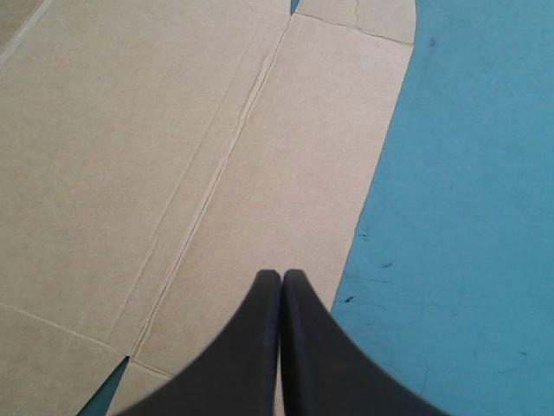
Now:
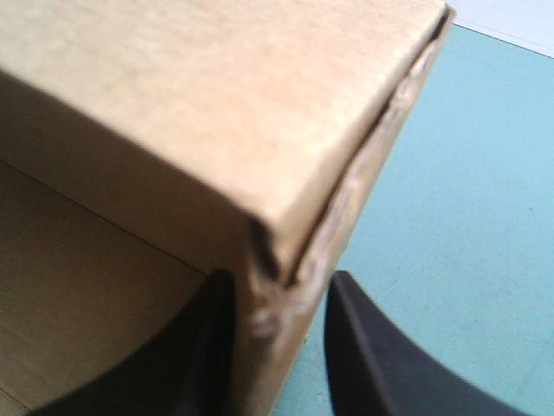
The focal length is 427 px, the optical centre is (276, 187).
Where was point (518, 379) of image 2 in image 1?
[405, 24]
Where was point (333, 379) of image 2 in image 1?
on the gripper
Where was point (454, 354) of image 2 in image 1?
[361, 17]
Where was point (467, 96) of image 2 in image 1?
out of view
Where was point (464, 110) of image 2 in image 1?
out of view
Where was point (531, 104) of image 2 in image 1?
out of view
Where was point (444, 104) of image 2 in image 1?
out of view
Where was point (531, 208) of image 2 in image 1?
out of view
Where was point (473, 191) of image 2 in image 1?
out of view
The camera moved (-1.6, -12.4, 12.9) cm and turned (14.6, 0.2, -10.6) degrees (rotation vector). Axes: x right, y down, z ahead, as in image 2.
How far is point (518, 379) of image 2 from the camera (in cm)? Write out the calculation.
Same point in image 1: (405, 24)
Lens distortion: small
With the camera's turn undone = (405, 24) rotated by (-14.6, -0.2, 10.6) degrees = (413, 164)
Disparity in y = 164 − 379 = -215 px
Pixels from centre = 164 − 187 = -23 px
Depth = (focal length × move down − pixels from centre × move ahead) / disparity = (427 × (-12.4) − (-23) × 12.9) / (-215) = (-5294.8 − (-296.7)) / (-215) = -4998.1 / (-215) = 23.2 cm
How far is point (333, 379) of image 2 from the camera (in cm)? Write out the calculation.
Same point in image 1: it moves with the camera, so can't triangulate
Depth ≈ 10.5 cm
